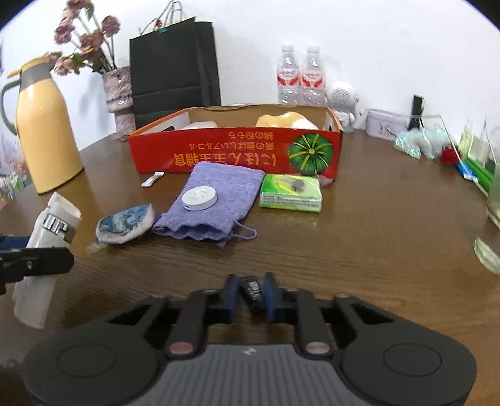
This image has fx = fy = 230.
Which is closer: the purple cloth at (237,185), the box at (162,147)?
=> purple cloth
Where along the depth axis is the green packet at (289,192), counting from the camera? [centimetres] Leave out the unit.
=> 23.8
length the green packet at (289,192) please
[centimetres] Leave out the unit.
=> 6.4
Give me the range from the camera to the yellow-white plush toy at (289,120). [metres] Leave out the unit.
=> 0.393
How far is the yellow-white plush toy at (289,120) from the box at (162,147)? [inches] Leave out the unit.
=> 9.0
